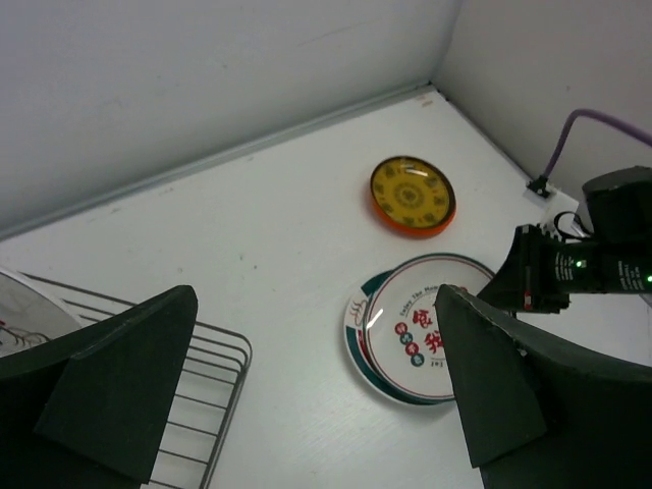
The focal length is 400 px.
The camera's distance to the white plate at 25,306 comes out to 0.362 m.
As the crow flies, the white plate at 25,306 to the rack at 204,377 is 0.217 m.
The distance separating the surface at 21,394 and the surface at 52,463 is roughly 0.019 m.
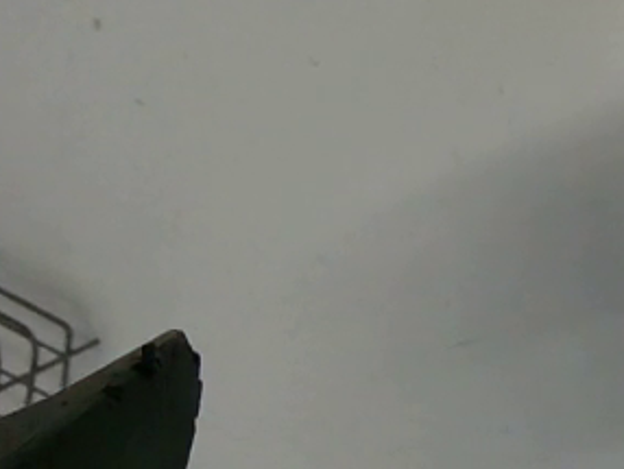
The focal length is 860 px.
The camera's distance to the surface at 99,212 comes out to 0.486 m.
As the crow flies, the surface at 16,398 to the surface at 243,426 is 0.162 m.
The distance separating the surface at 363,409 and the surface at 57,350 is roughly 0.197 m.
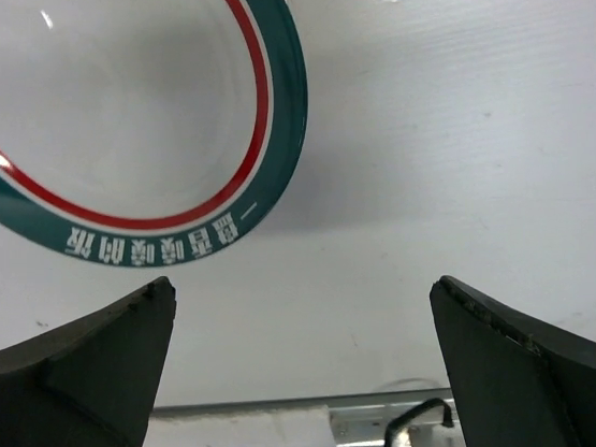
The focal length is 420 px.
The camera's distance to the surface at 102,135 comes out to 0.234 m.
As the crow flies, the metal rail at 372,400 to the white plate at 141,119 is 0.284 m.
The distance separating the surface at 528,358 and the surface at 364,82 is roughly 0.160 m.
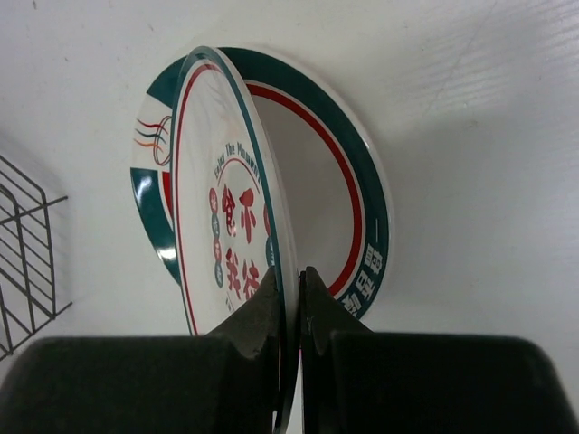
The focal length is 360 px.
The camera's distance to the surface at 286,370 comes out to 0.105 m.
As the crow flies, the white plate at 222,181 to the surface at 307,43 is 0.095 m.
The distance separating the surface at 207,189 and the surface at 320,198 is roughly 0.080 m.
